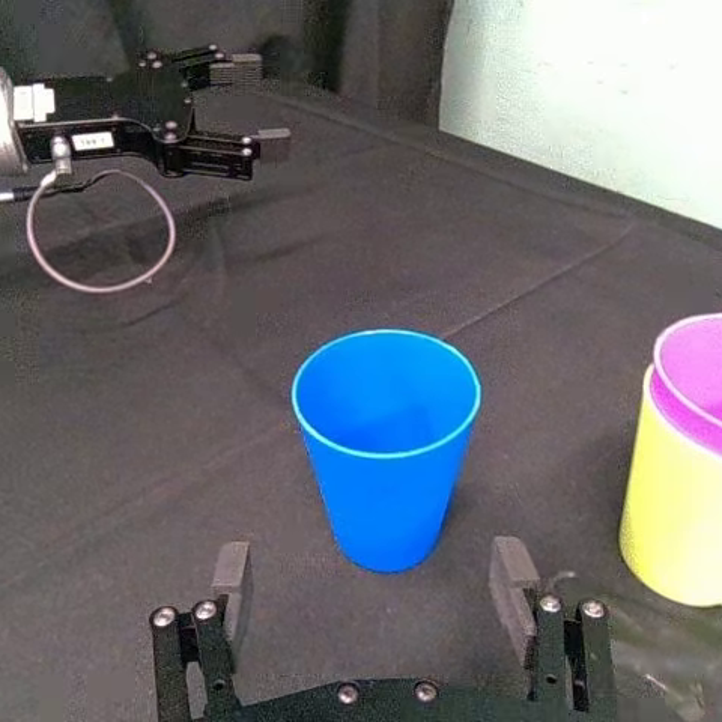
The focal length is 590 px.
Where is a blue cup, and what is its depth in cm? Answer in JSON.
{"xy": [385, 402], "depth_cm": 24.2}
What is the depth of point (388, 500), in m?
0.196
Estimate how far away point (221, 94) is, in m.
0.767
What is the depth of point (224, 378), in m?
0.337
